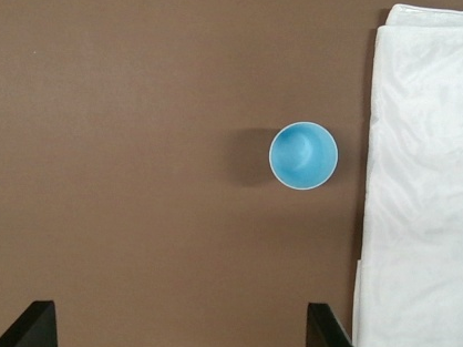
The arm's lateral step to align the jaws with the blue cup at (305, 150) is 5 inches to the right.
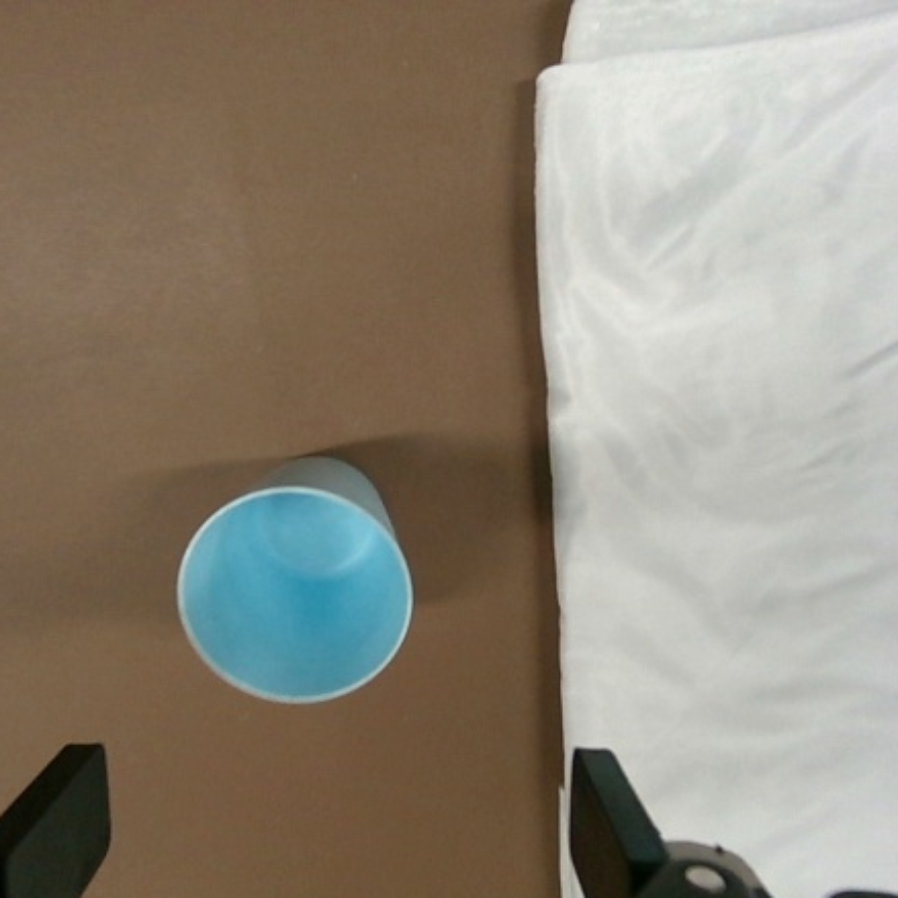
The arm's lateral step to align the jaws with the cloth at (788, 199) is 6 inches to the right.
